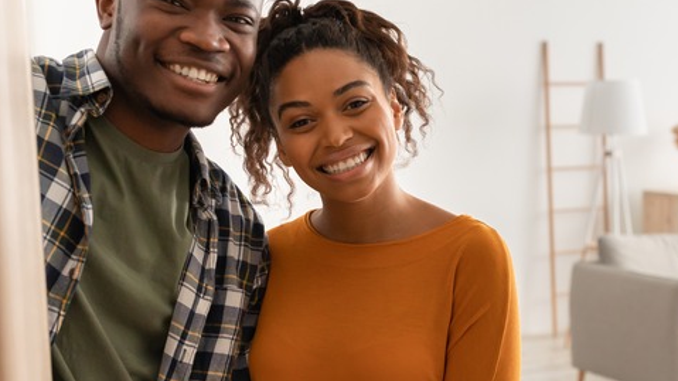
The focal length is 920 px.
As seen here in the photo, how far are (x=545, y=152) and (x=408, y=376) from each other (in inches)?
211

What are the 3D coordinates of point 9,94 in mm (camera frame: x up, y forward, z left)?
(25, 251, 87)

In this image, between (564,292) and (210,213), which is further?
(564,292)

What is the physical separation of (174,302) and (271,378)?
0.20m

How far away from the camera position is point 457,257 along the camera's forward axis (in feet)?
4.19

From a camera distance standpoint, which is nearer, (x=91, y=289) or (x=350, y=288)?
(x=91, y=289)

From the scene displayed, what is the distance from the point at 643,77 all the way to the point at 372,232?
5910mm

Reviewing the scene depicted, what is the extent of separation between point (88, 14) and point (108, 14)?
385 cm

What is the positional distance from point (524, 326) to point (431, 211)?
17.2 feet

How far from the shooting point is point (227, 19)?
4.01 ft

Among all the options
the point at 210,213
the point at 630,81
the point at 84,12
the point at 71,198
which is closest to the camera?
the point at 71,198

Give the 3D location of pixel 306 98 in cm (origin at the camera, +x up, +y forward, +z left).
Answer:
(13, 129, 4)

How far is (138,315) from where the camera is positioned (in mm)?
1132

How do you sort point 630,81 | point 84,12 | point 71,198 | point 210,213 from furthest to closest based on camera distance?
point 630,81 → point 84,12 → point 210,213 → point 71,198

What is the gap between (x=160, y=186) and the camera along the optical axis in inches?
48.5

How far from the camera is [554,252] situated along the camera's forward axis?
20.9 ft

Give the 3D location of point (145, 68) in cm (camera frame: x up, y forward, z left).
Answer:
(15, 120, 25)

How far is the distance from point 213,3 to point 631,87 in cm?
516

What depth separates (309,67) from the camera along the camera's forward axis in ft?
4.27

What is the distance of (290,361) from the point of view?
1282 millimetres

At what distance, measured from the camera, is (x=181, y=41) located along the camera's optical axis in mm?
1178

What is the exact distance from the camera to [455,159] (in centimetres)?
613
